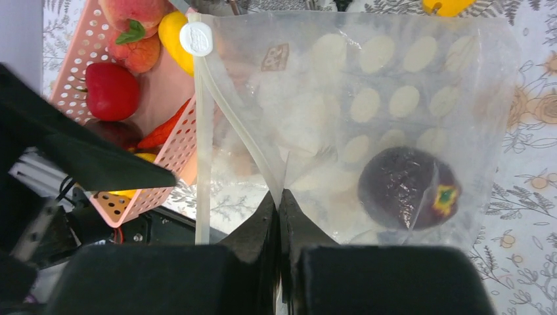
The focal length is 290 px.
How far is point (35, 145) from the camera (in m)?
0.178
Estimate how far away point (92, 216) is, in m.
0.461
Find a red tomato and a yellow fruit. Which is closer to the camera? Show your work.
Red tomato: at (113, 85), depth ~ 38.2 cm
Yellow fruit: at (175, 20), depth ~ 33.4 cm
Comparison: 33.4 < 38.2
Answer: yellow fruit
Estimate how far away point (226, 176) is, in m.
0.396
